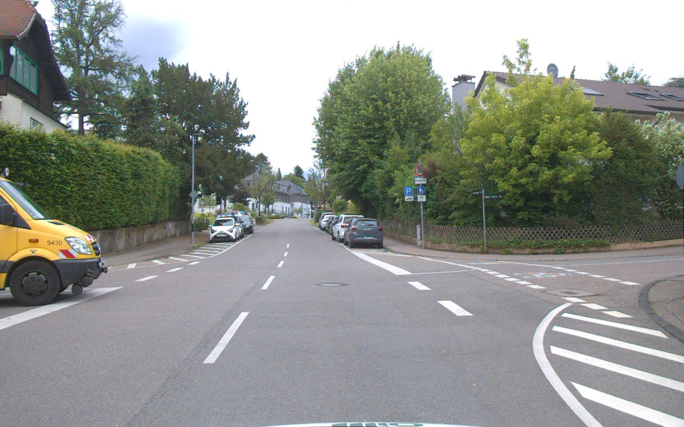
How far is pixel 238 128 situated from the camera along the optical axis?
45.6m

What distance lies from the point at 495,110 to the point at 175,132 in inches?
886

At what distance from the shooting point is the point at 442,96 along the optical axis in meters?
44.6

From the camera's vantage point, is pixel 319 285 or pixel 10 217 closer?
pixel 10 217

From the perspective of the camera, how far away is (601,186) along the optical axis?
23.6m

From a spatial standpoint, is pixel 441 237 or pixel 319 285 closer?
pixel 319 285

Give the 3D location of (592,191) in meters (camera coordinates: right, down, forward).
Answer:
(10.11, -0.74, 23.77)

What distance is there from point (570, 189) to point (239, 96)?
2819 cm

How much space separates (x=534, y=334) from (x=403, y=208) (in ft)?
90.4

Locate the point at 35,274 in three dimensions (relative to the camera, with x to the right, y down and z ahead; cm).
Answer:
(-538, 105, 991)

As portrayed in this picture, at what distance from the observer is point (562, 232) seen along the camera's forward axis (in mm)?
23823

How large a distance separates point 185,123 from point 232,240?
29.6ft

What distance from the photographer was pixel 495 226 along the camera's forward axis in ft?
89.4

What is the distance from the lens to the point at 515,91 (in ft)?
81.7

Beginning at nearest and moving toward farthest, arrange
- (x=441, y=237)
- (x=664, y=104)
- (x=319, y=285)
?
(x=319, y=285) → (x=441, y=237) → (x=664, y=104)

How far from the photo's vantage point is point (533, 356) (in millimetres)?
6130

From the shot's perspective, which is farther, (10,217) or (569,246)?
(569,246)

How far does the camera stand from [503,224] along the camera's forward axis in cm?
2745

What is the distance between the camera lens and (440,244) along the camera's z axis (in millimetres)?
27201

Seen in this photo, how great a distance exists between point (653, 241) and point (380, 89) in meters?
23.9

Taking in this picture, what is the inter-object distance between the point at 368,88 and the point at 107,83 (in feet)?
66.0

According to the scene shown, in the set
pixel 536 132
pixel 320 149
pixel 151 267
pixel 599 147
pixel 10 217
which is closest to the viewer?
pixel 10 217

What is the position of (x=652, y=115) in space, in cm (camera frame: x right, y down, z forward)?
(1574, -467, 2971)
